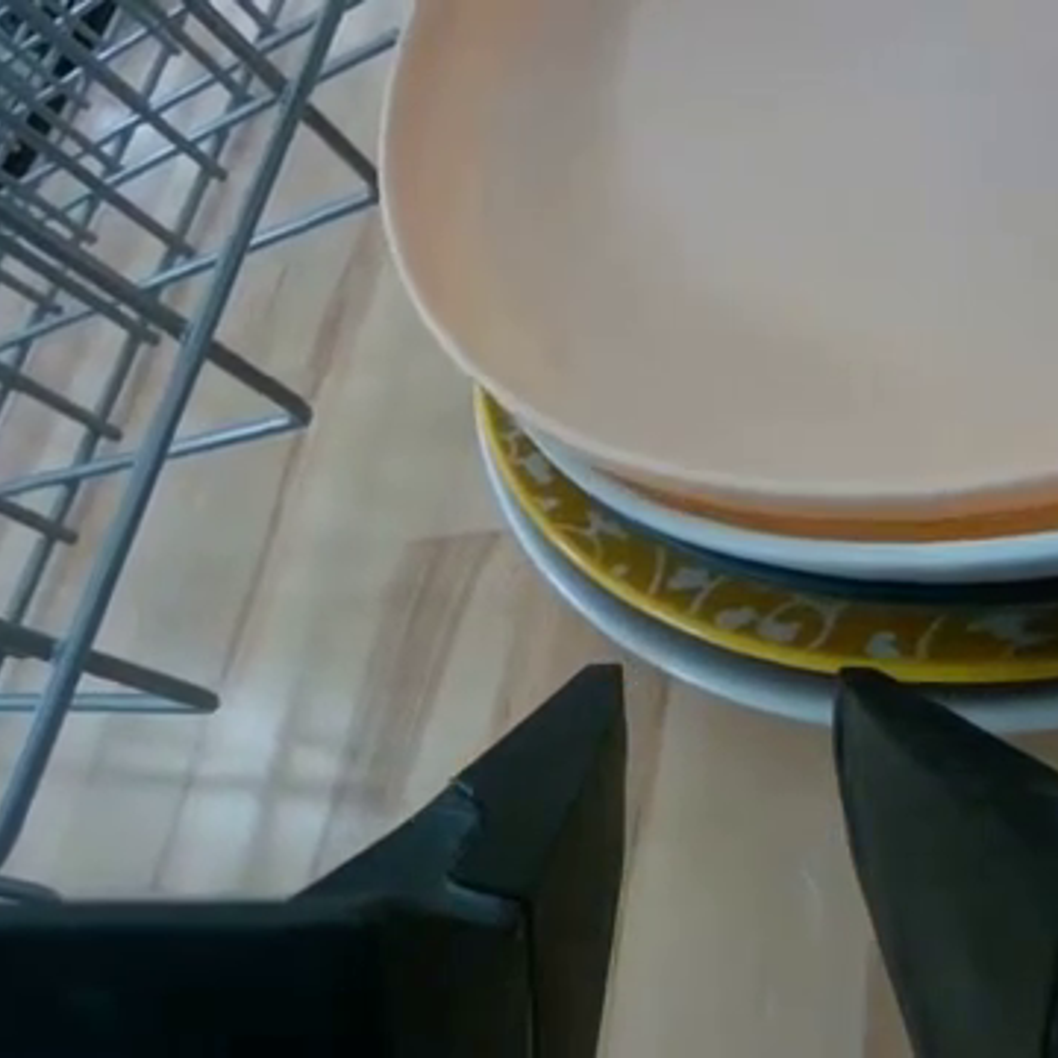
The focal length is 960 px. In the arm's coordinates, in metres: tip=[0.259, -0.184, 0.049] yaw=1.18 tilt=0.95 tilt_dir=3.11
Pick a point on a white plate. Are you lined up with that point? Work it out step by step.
White plate: pixel (786, 692)
Where the gripper would land, going straight down: (872, 817)
Gap right in the image ~ -0.004 m
Gap up in the image ~ 0.011 m
Image right, in the arm's axes = (cos(yaw), sin(yaw)) = (cos(1.18), sin(1.18)) = (0.381, 0.925)
Image up, in the arm's axes = (-sin(yaw), cos(yaw)) = (-0.925, 0.381)
Move = gap right * image right + gap up * image up = -0.004 * (0.381, 0.925) + 0.011 * (-0.925, 0.381) = (-0.012, 0.000) m
New position = tip + move = (0.259, -0.184) + (-0.012, 0.000) = (0.247, -0.184) m
Length of the move = sqrt((-0.012)**2 + 0.000**2) = 0.012 m
Lined up (within 0.02 m)? 0.012 < 0.02, so yes
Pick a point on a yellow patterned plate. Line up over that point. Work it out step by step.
Yellow patterned plate: pixel (936, 645)
Where the gripper would land, going straight down: (872, 817)
Gap right in the image ~ 0.021 m
Gap up in the image ~ 0.009 m
Image right, in the arm's axes = (cos(yaw), sin(yaw)) = (cos(1.18), sin(1.18)) = (0.381, 0.925)
Image up, in the arm's axes = (-sin(yaw), cos(yaw)) = (-0.925, 0.381)
Move = gap right * image right + gap up * image up = 0.021 * (0.381, 0.925) + 0.009 * (-0.925, 0.381) = (0.000, 0.023) m
New position = tip + move = (0.259, -0.184) + (0.000, 0.023) = (0.259, -0.161) m
Length of the move = sqrt(0.000**2 + 0.023**2) = 0.023 m
Lined up before the move (within 0.02 m)? 0.023 >= 0.02, so no
